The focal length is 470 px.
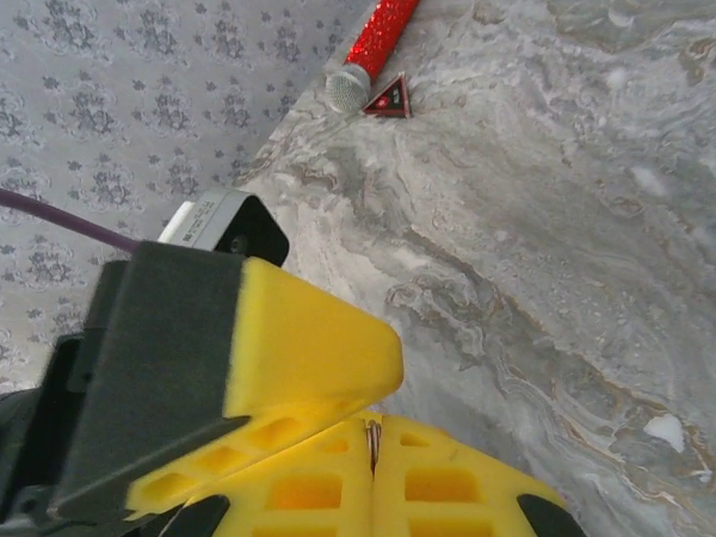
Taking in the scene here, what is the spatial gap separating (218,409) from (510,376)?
0.287 m

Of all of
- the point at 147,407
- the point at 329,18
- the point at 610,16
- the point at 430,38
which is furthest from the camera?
the point at 329,18

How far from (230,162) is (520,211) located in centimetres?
42.0

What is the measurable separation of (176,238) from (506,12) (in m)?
0.469

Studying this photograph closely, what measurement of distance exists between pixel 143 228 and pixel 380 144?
32.7 cm

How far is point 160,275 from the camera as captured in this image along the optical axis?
0.343 feet

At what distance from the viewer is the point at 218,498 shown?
0.064m

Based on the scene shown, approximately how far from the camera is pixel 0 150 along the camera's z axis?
474 mm

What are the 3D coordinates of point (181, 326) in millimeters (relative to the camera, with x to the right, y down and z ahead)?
(-36, 12, 96)

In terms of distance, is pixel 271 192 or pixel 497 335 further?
pixel 271 192

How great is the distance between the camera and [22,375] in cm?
57.4

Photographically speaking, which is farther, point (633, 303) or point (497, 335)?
point (497, 335)

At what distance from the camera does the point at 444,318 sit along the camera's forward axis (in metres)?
0.377

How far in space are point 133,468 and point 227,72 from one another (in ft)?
1.972

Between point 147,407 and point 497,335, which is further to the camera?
point 497,335

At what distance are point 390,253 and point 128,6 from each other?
38.8 centimetres

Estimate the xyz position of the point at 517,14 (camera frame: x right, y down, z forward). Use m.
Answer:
(0.168, -0.268, 0.484)

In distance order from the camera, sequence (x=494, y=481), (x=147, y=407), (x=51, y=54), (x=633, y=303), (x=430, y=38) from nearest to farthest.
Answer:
(x=494, y=481)
(x=147, y=407)
(x=633, y=303)
(x=51, y=54)
(x=430, y=38)

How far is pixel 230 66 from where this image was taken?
0.596 m

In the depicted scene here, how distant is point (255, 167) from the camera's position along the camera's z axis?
1.960 feet

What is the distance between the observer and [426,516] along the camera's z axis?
0.060m

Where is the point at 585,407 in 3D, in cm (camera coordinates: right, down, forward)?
(14.9, 9.1, 30.0)

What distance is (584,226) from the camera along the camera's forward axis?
13.85 inches
